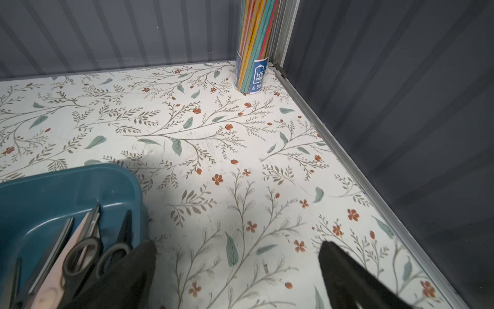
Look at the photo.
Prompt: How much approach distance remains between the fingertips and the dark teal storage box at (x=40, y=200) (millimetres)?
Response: 82 millimeters

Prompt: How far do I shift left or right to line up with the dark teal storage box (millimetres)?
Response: left: 218 millimeters

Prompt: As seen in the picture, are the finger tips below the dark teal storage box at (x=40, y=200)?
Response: yes

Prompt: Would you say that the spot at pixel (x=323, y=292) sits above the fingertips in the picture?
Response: no

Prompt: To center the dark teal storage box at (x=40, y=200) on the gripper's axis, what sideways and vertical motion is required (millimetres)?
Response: left: 218 millimeters; down: 41 millimeters

